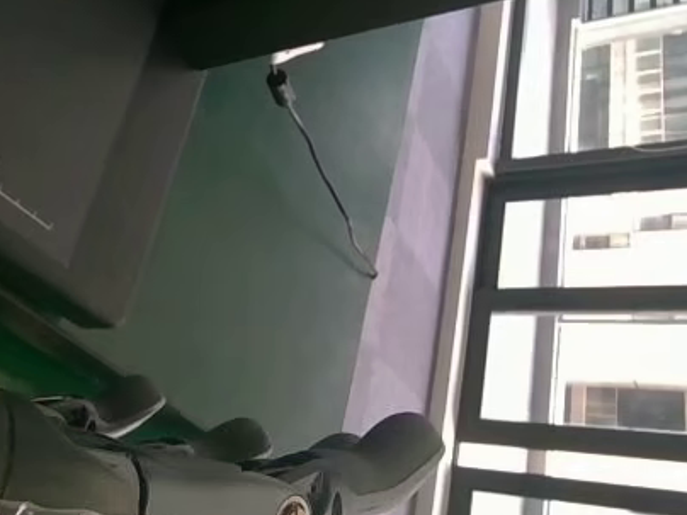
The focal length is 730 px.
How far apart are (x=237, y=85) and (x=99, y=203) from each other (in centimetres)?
18.0

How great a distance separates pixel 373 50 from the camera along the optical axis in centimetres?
68.4

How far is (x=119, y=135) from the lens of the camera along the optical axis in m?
0.332

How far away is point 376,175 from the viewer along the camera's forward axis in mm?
678

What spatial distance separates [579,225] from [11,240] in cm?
271.5

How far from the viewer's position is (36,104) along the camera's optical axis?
0.288m

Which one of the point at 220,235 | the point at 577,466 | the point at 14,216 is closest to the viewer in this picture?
the point at 14,216

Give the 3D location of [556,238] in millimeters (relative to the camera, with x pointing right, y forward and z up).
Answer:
(768, 2808, 69)

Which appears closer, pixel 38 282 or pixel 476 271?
pixel 38 282

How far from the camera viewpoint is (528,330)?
2.683 m

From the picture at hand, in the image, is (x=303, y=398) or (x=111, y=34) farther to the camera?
(x=303, y=398)

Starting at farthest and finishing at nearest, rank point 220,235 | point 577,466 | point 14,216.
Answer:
1. point 577,466
2. point 220,235
3. point 14,216

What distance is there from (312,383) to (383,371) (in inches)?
64.73

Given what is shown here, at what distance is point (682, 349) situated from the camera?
250.0 centimetres

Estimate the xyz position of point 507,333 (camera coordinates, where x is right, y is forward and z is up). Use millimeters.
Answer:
(568, 2695, -271)

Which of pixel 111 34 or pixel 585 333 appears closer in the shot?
pixel 111 34

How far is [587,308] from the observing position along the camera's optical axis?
2610 millimetres

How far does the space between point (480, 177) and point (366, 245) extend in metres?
2.219

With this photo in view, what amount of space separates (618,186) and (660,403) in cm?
80.8

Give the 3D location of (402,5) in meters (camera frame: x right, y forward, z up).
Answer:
(0.025, 0.327, 0.111)

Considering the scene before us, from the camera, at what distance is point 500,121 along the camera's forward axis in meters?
3.003

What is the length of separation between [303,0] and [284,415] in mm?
293

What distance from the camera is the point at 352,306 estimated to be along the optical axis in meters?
0.622
